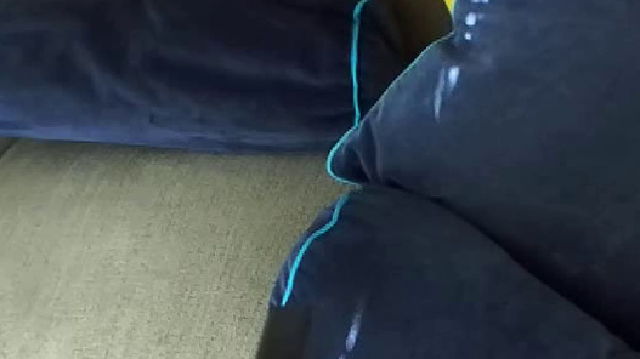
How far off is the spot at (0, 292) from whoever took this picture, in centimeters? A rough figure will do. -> Approx. 87cm.
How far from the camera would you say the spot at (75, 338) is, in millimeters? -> Approx. 816mm.
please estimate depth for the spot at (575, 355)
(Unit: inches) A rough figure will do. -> Approx. 23in.
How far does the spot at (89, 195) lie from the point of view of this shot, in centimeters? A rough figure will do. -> Approx. 91cm.
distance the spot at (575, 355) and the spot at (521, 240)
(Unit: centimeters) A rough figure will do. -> Approx. 10cm.
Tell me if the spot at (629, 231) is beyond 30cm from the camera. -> Yes.
